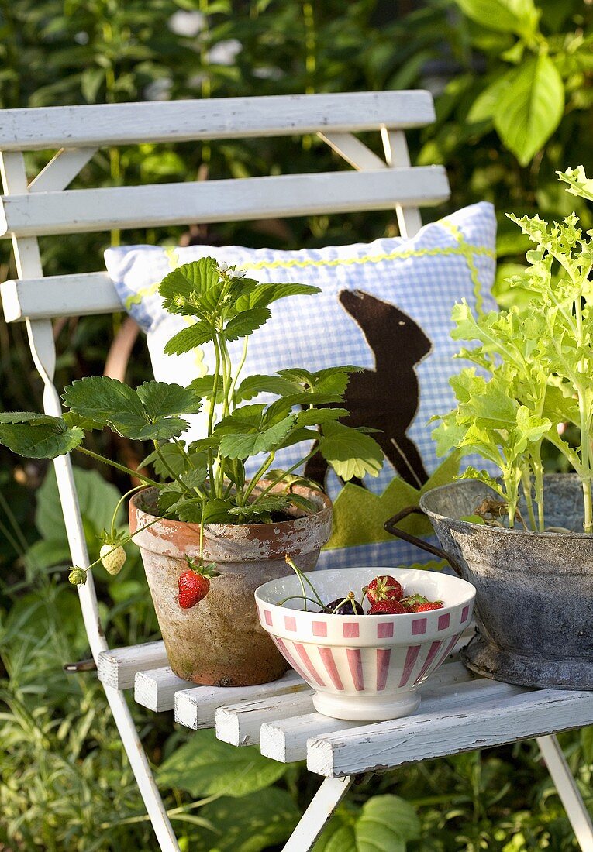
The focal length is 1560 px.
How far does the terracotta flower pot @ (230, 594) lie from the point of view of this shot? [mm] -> Roughly 1203 mm from the viewpoint.
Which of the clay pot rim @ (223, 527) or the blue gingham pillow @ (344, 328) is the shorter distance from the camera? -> Going with the clay pot rim.
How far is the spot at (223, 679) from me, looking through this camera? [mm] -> The depth is 1224 mm.
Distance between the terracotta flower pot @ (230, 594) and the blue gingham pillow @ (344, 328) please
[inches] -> Close to 12.9 in.
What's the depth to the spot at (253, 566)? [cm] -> The camera is 120.0 cm from the spot at (253, 566).
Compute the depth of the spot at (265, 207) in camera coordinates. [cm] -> Depth: 160.7 cm.
